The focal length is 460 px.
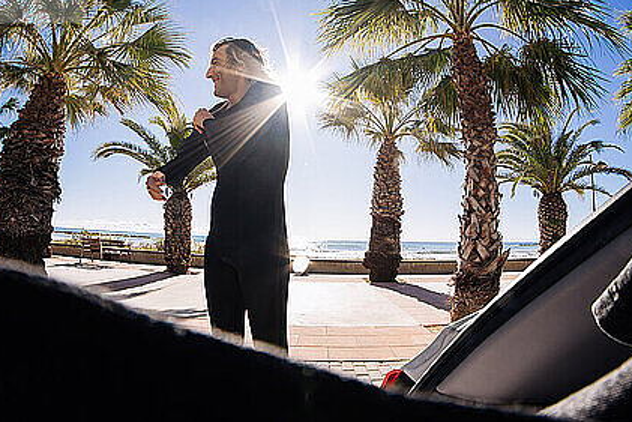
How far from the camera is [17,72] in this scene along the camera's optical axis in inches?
324

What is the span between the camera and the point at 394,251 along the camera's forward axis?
12.3 metres

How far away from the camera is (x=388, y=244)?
12.3m

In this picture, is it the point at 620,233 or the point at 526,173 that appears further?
the point at 526,173

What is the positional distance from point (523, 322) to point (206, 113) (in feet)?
5.25

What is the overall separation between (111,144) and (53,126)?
6417mm

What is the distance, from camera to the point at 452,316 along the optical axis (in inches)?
229

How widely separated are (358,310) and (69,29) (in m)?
7.08

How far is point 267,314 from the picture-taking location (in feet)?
5.81

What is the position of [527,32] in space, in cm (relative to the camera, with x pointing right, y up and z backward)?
(274, 231, -594)

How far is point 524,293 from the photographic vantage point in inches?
37.5

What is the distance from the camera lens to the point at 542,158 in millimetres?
12636

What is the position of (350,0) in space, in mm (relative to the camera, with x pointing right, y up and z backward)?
(467, 2844, -6193)

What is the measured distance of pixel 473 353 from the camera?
1011 mm

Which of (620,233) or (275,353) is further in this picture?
(620,233)

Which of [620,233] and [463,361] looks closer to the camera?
[620,233]

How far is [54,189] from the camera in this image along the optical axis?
7604 mm

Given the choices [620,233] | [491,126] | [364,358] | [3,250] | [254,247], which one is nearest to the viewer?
[620,233]

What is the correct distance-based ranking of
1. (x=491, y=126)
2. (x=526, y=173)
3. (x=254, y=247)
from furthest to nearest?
(x=526, y=173)
(x=491, y=126)
(x=254, y=247)

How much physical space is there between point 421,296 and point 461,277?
4305 mm

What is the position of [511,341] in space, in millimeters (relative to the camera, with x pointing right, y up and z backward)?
(404, -271, -947)

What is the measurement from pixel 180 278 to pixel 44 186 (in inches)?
224

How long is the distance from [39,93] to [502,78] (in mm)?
7349
